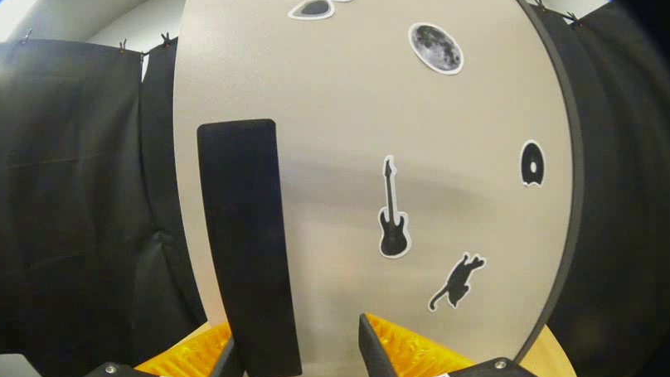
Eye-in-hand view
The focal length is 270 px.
Input: From where this photo was taken, how far away is pixel 107,140 (mm)? Tell me briefly.
Output: Pixel 107,140 lies at roughly 746 mm from the camera.
Input: From where this photo was taken, how far away is pixel 126,113 (mm)? Tell me briefly.
Output: Pixel 126,113 lies at roughly 824 mm from the camera.
Input: From where this photo was taken, how far away is pixel 482,121 (mm)? Tell me briefly.
Output: Pixel 482,121 lies at roughly 166 mm from the camera.
Input: From where this photo was taken, how far away is pixel 79,169 (mm)? Tell me briefly.
Output: Pixel 79,169 lies at roughly 631 mm from the camera.
Input: From where this photo was taken, how far away is pixel 92,209 (mm)? Tell me briefly.
Output: Pixel 92,209 lies at roughly 660 mm from the camera.
